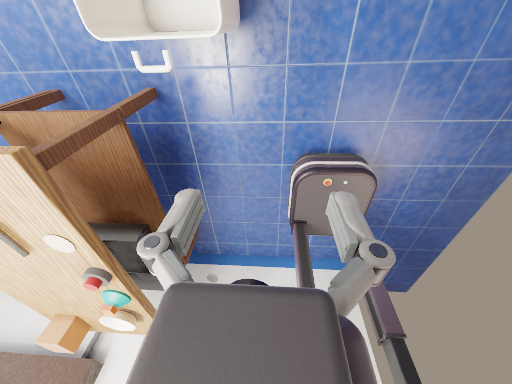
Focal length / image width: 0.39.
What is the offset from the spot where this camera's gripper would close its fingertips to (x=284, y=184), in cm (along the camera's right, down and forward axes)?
(20.7, -6.0, 144.7)

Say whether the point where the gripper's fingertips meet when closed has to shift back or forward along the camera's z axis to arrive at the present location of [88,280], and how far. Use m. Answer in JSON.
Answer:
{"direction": "forward", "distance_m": 0.691}

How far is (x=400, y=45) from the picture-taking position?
3.282ft

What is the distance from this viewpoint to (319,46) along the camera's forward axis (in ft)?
3.361

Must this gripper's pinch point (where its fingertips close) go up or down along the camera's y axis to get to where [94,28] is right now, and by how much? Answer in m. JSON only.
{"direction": "up", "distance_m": 0.550}

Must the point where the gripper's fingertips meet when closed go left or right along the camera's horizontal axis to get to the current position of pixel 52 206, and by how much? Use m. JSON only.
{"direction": "left", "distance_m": 0.603}

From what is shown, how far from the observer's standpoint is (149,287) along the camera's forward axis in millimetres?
1665

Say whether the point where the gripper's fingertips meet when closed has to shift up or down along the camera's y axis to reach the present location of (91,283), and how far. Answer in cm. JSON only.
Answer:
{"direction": "down", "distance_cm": 34.5}

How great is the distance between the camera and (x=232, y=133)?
134.0 cm

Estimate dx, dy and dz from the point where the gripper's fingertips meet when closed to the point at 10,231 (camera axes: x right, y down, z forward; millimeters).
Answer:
(-838, 130, 595)

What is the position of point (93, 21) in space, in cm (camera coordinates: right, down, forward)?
(-54.2, -56.8, 70.2)

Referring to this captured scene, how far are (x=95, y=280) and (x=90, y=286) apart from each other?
2.6 cm

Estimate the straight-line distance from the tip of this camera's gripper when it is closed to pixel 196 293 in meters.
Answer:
0.085

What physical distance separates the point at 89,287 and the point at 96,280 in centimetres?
3.7

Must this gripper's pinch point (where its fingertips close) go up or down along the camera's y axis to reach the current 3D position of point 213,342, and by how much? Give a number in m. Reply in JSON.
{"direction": "down", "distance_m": 0.018}

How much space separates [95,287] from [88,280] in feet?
0.123

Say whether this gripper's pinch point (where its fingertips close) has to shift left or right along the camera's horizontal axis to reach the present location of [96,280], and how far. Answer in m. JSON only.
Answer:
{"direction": "left", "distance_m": 0.626}

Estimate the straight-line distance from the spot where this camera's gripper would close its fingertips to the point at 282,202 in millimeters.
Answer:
1577

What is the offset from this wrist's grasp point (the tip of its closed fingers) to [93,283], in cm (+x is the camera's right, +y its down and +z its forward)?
(-62.9, 34.7, 68.8)

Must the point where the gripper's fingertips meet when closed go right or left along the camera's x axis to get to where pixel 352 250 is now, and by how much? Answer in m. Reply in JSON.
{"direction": "right", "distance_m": 0.036}
